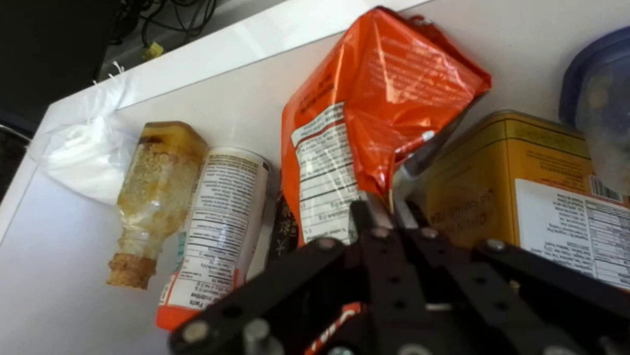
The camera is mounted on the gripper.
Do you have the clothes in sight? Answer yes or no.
no
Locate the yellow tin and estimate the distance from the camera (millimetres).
(545, 163), 203 mm
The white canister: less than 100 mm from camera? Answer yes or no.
no
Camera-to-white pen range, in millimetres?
not found
